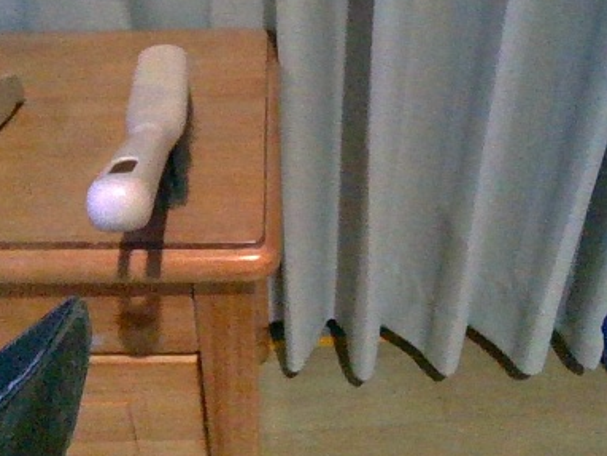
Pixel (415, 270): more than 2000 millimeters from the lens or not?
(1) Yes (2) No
2
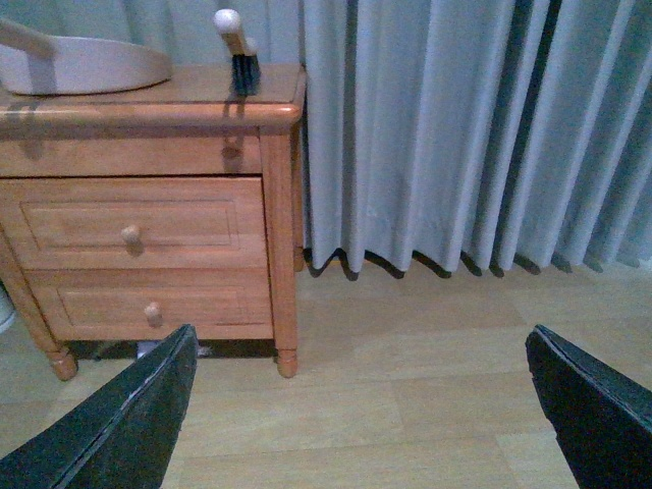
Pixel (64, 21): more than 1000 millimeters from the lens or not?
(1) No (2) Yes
1
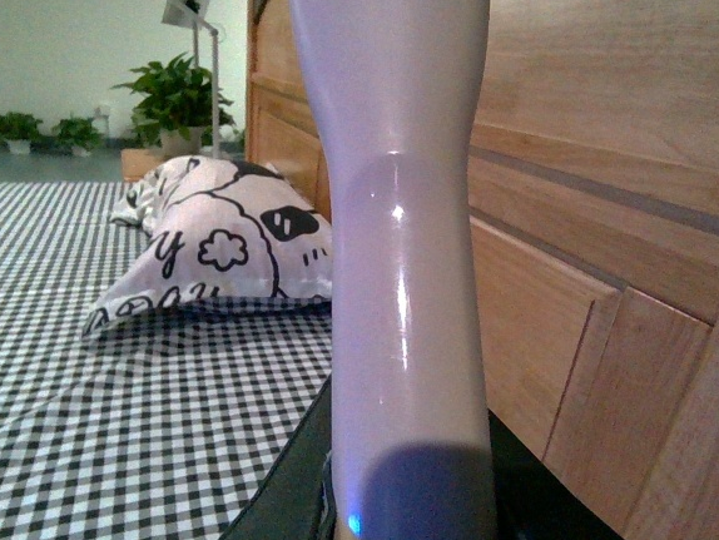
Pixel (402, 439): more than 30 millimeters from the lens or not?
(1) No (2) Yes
2
